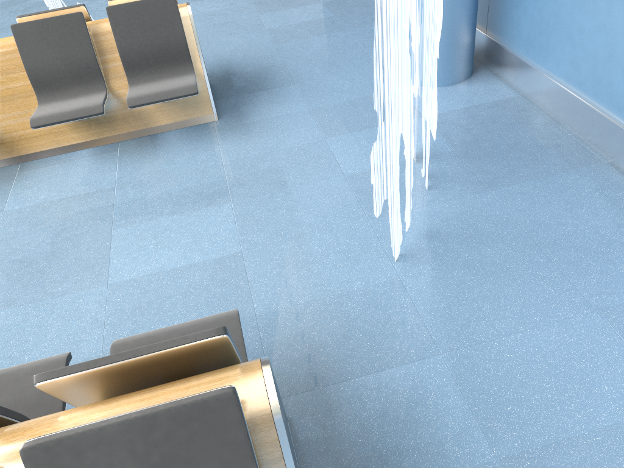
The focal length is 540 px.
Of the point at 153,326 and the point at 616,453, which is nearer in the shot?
the point at 616,453

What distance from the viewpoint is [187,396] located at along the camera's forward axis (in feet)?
4.12

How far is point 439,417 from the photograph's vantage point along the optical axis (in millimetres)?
2103

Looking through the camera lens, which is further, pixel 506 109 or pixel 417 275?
pixel 506 109

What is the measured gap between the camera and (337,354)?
2.38 metres

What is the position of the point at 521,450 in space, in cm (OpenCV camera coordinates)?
(76, 79, 197)

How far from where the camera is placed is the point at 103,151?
4055mm

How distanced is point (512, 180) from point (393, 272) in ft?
3.41

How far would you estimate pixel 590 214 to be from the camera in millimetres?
2897

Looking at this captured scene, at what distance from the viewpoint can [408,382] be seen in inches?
88.1

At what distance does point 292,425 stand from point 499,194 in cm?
181

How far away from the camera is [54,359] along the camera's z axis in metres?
2.02

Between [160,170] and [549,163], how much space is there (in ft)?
8.34

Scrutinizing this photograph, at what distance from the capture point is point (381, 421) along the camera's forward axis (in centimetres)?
212

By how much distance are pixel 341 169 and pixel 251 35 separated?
2.79 m

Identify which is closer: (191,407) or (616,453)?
(191,407)

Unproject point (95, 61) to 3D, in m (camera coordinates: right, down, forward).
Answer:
(-1.55, -1.24, 3.88)

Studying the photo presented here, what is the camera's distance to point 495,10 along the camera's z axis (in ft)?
13.5

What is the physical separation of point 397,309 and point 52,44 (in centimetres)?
306

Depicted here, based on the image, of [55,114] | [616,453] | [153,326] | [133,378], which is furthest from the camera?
[55,114]

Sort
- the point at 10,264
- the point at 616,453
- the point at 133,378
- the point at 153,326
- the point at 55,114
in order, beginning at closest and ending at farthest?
the point at 133,378
the point at 616,453
the point at 153,326
the point at 10,264
the point at 55,114

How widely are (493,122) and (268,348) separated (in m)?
2.33

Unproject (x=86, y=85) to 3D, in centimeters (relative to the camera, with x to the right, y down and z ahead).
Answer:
(-164, -109, 395)
